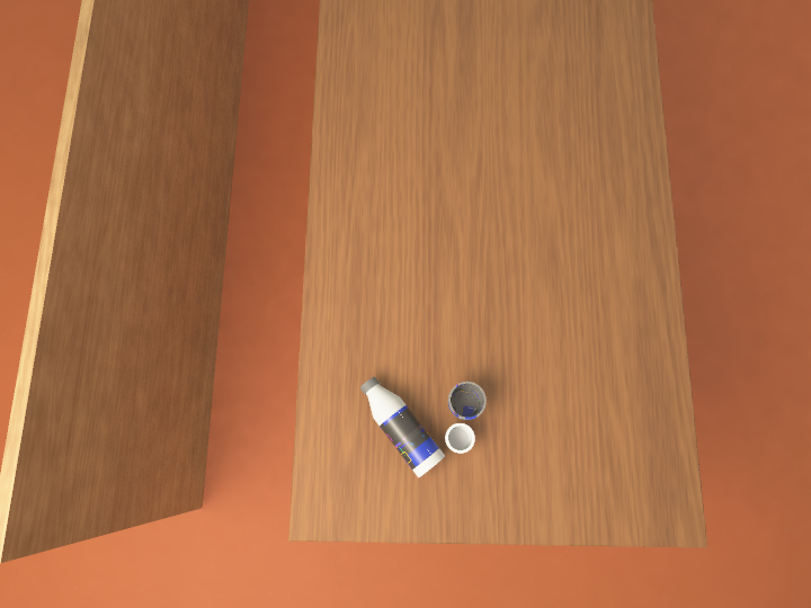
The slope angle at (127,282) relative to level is 90 deg.
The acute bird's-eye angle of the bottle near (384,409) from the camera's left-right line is 52 deg.
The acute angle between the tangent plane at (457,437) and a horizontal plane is 0 deg.
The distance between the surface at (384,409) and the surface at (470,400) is 5.7 in.
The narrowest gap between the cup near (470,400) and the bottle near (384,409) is 1.9 in.
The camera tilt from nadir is 14 deg.
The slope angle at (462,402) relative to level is 0 deg.
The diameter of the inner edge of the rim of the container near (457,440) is 1.5 in.
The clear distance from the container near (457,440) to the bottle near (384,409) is 0.5 in.
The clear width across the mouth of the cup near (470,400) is 2.0 in.
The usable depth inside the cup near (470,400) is 2.0 in.
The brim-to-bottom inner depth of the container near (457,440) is 1.5 in.
